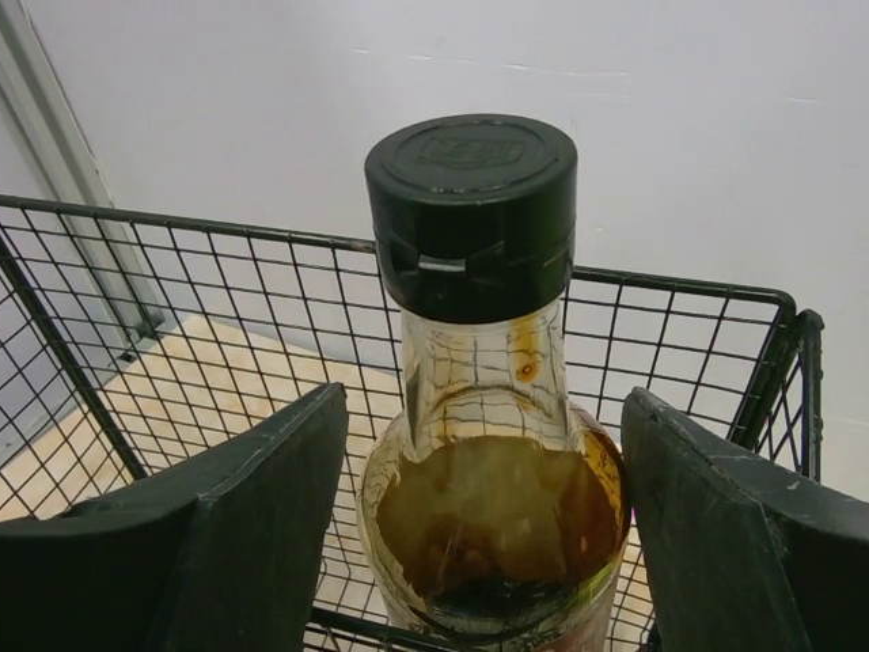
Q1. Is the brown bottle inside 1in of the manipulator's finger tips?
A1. no

